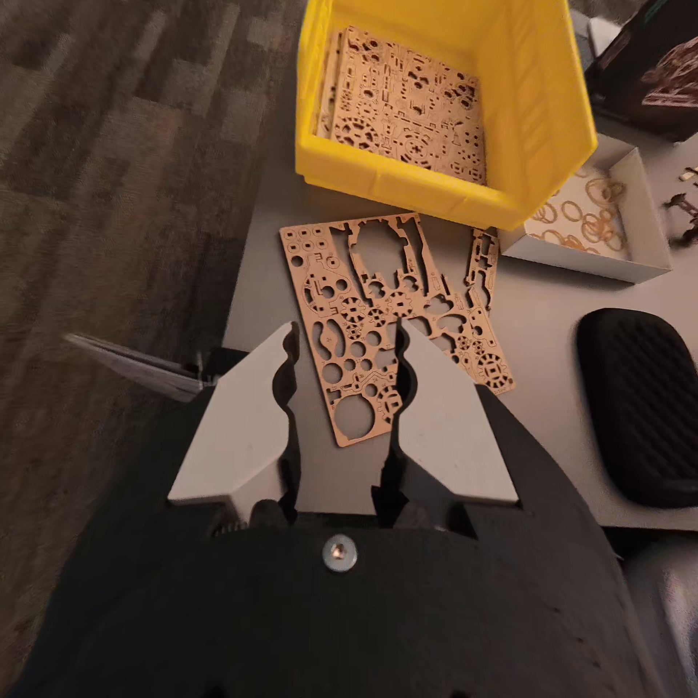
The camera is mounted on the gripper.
Need to know the nearer one: the spot at pixel column 180, row 477 or the spot at pixel column 131, row 354. the spot at pixel column 180, row 477
Tell me the distance between the spot at pixel column 188, row 469 and the spot at pixel column 479, row 442. 7.1 centimetres
Which of these is closer to the viewer: the spot at pixel column 479, row 442 or the spot at pixel column 675, row 223? the spot at pixel column 479, row 442
Need depth of the spot at pixel column 188, row 469 from the camera. 6.8 centimetres
How far is the spot at pixel column 251, row 449 from me, looking through this camera? 7.3 centimetres
Estimate the real-world distance between the spot at pixel column 675, row 223 and the spot at pixel column 251, row 449. 58.3 centimetres
More than 20 centimetres between the camera and the spot at pixel column 358, row 242? yep
Find the real distance, not the image one, between the spot at pixel column 180, row 477 and the spot at pixel column 358, row 242. 23.5 centimetres
